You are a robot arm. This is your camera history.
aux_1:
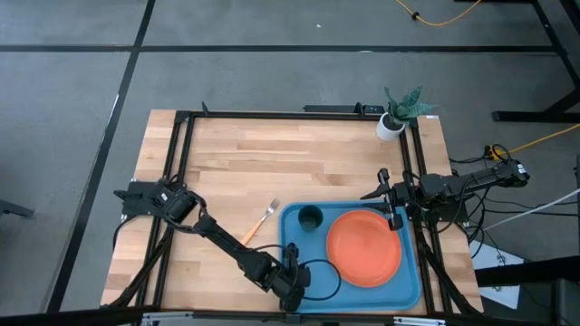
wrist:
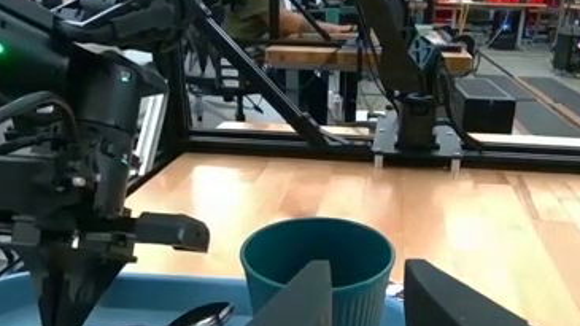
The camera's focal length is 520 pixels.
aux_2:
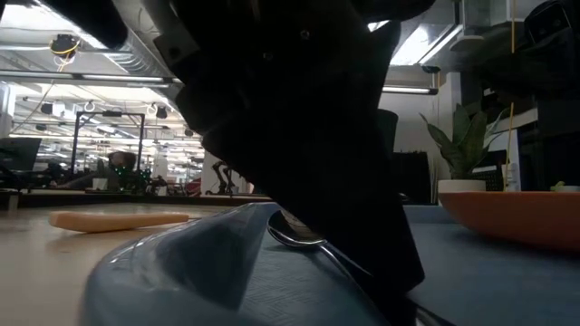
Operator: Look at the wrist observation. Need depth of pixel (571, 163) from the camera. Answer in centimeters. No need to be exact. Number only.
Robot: 68
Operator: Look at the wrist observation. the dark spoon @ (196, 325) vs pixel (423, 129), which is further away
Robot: pixel (423, 129)
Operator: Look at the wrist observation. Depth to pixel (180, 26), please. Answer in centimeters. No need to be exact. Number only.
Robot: 39
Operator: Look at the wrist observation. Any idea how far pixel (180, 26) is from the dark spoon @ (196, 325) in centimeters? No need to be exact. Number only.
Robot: 22
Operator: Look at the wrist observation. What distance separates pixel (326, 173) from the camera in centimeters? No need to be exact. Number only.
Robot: 70
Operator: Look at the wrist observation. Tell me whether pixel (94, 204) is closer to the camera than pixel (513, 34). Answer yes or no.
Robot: Yes
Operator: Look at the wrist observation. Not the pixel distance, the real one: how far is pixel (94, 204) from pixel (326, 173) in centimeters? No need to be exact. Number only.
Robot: 39
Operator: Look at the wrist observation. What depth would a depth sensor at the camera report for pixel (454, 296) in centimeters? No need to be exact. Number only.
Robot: 8
